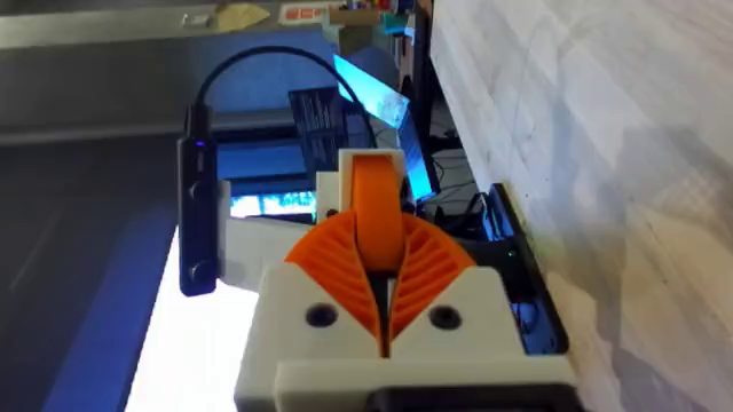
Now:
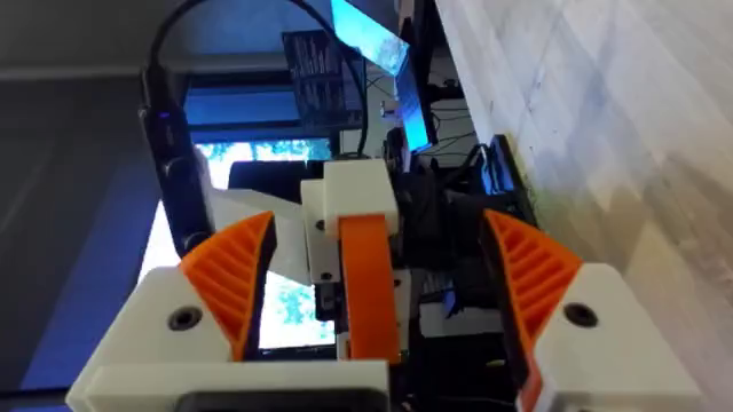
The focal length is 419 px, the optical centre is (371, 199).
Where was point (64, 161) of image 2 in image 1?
[77, 219]
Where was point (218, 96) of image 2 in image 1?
[227, 152]
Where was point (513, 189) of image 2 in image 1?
[513, 234]
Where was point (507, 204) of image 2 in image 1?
[509, 249]
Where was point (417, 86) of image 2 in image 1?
[418, 138]
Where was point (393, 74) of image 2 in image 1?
[395, 127]
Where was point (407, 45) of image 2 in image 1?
[407, 100]
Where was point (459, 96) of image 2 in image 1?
[458, 146]
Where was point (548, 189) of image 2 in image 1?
[545, 233]
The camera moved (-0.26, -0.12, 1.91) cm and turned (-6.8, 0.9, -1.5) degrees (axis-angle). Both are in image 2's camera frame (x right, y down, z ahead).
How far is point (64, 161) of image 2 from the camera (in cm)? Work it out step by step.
In image 1: (77, 219)
Lens distortion: small
Corrected for the turn = (77, 219) rotated by (6.8, -0.9, 1.5) degrees = (67, 161)
Disparity in x = 67 − 64 = 3 px, too small to triangulate
Depth ≈ 278.2 cm
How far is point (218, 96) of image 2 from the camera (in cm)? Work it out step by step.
In image 1: (227, 152)
Lens distortion: small
Corrected for the turn = (227, 152) rotated by (6.8, -0.9, 1.5) degrees = (218, 96)
Disparity in x = 218 − 218 = 0 px, too small to triangulate
Depth ≈ 326.9 cm
